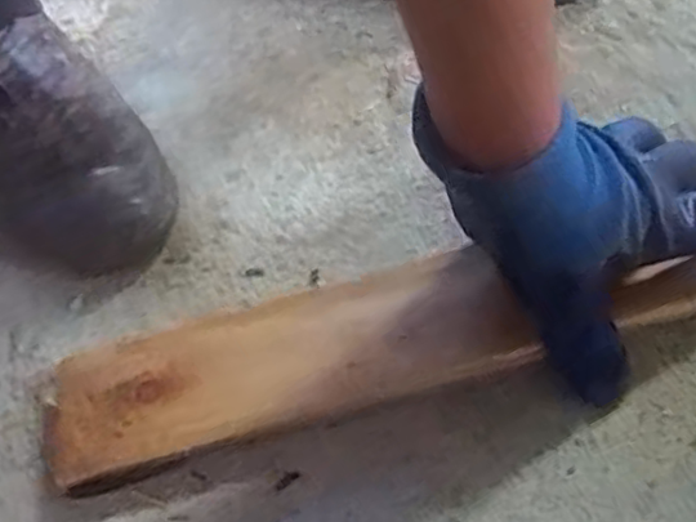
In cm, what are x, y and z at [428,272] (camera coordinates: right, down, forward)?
(3.9, 0.6, 38.3)

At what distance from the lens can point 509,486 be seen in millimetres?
333

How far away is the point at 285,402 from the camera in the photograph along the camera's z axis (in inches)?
13.94

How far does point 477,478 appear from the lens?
0.337 metres

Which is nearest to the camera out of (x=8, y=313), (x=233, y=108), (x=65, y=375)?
(x=65, y=375)

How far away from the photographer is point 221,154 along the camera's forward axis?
1.486ft

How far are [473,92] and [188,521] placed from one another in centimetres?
21.9

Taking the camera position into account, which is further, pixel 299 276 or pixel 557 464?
pixel 299 276

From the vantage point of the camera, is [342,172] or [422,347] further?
[342,172]

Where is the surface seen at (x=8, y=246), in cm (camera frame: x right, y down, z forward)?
(-16.9, -0.6, 43.6)

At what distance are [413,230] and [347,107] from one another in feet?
0.306

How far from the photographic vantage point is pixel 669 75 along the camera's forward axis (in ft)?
1.432

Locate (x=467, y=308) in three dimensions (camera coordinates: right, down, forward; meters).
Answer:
(0.055, 0.022, 0.360)

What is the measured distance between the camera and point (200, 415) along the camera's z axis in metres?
0.355

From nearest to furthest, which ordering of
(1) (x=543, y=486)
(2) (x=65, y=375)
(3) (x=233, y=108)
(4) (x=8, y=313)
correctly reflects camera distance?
(1) (x=543, y=486)
(2) (x=65, y=375)
(4) (x=8, y=313)
(3) (x=233, y=108)

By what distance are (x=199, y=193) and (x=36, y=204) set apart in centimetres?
7.8

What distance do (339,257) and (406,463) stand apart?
113 millimetres

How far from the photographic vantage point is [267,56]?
19.30 inches

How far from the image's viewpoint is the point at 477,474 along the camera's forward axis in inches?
13.30

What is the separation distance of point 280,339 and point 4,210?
0.168 metres

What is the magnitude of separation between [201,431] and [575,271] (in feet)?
0.572

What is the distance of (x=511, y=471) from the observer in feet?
1.102
